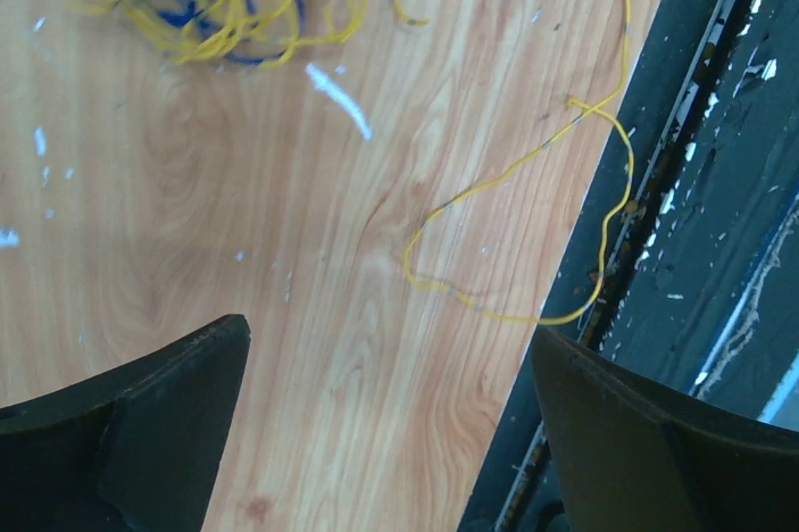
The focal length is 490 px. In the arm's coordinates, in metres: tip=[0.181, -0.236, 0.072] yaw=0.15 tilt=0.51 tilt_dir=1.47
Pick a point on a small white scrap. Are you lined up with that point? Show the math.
Small white scrap: pixel (323, 83)
Going straight down, the gripper lands at: (370, 259)
Gap right in the image ≈ -0.017 m
Gap up in the image ≈ 0.069 m
Image right, in the arm's axes = (cos(yaw), sin(yaw)) = (cos(0.15), sin(0.15)) = (0.989, 0.149)
Image up, in the arm's axes = (-sin(yaw), cos(yaw)) = (-0.149, 0.989)
Move = gap right × image right + gap up × image up = -0.017 × (0.989, 0.149) + 0.069 × (-0.149, 0.989) = (-0.027, 0.066) m
Target = tip + move = (0.181, -0.236) + (-0.027, 0.066) = (0.154, -0.170) m
Distance to move = √((-0.027)² + 0.066²) = 0.071 m
Lined up (within 0.02 m)? 0.071 ≥ 0.02, so no
